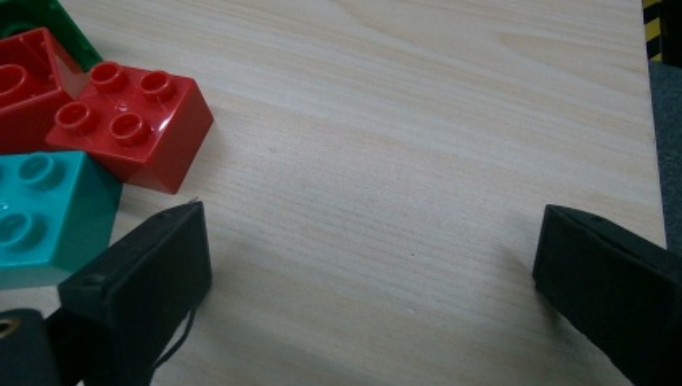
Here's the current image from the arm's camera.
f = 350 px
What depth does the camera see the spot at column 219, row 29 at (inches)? Looks like 5.8 inches.
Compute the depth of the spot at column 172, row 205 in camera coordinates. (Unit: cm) It's about 10.8 centimeters away.
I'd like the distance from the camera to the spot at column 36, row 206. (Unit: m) Roughly 0.086 meters.
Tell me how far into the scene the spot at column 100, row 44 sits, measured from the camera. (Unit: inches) It's roughly 5.6 inches from the lens.
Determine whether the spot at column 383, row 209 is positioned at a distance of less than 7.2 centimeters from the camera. No
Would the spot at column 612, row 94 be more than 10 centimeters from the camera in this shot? Yes
